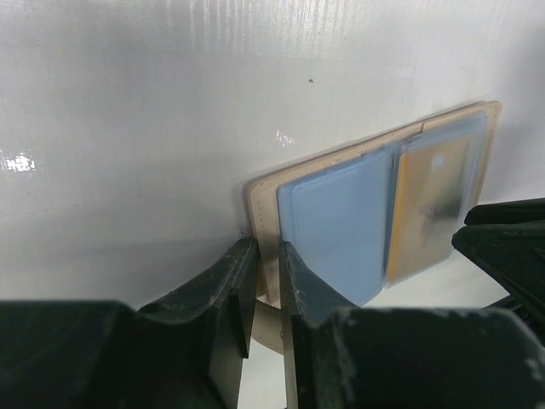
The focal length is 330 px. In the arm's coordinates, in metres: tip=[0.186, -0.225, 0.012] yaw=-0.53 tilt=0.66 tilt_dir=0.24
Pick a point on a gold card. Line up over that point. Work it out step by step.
Gold card: pixel (434, 172)
Going straight down, the gripper lands at: (260, 240)
Error right in the picture ≈ 0.106 m
Error up in the picture ≈ 0.017 m
Picture right, in the arm's axes = (cos(yaw), sin(yaw)) = (cos(-0.53), sin(-0.53)) = (0.863, -0.506)
Picture up, in the arm's axes = (-sin(yaw), cos(yaw)) = (0.506, 0.863)
Move = error right × picture right + error up × picture up = 0.106 × (0.863, -0.506) + 0.017 × (0.506, 0.863) = (0.100, -0.039) m
Target = tip + move = (0.186, -0.225) + (0.100, -0.039) = (0.286, -0.264) m
Length of the move = √(0.100² + (-0.039)²) = 0.107 m
Lined up already (within 0.02 m)? 0.107 ≥ 0.02, so no
